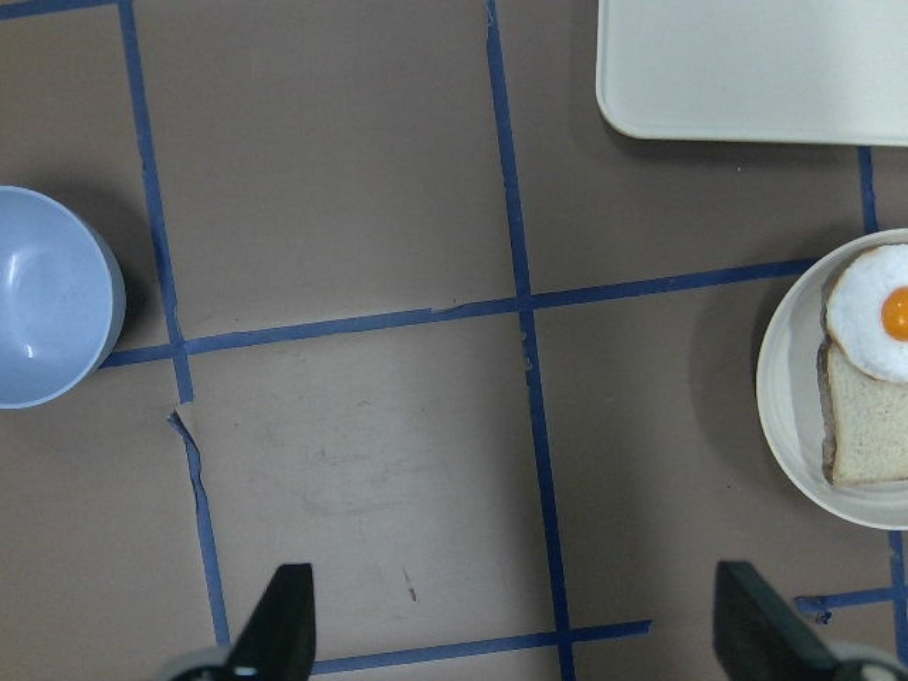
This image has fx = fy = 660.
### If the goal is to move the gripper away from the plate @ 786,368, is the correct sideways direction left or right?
left

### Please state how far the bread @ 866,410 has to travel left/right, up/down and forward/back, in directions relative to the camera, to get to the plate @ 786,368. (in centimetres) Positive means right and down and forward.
(-4.8, -2.8, +1.0)

